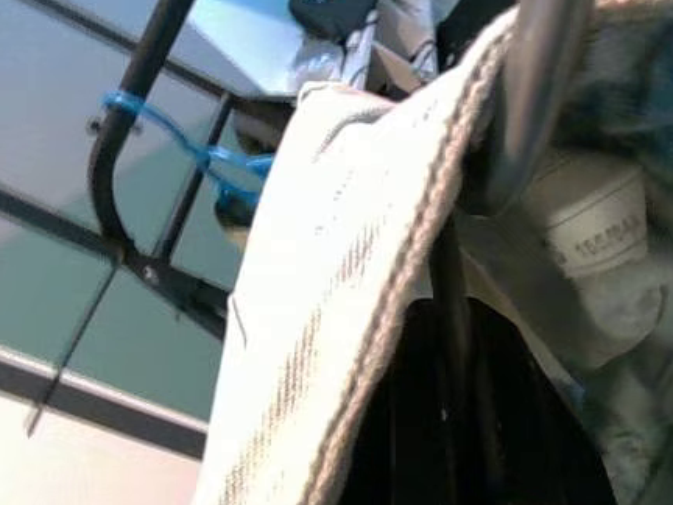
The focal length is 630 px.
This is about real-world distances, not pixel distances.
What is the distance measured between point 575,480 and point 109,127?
456 millimetres

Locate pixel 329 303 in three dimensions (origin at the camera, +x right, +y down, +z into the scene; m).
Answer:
(-0.001, 0.006, 0.075)

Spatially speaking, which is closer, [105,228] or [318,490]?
[318,490]

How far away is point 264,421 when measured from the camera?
0.08m

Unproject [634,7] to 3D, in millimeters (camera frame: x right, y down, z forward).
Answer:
(29, -24, 58)

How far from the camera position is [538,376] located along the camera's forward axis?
0.248 ft

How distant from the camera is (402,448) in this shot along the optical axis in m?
0.07

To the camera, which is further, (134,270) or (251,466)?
(134,270)

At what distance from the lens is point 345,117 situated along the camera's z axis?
0.381ft

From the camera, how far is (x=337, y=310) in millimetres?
73

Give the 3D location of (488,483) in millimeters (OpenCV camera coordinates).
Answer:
(16, 24, 65)

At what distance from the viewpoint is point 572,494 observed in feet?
0.21

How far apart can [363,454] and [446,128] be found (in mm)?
37

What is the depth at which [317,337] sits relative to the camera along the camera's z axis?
0.07m

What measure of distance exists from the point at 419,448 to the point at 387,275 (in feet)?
0.06

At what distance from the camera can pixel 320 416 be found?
6.8 centimetres

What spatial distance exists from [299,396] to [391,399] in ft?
0.04

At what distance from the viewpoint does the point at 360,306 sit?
0.07 meters

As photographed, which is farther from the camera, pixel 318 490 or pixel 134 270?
pixel 134 270
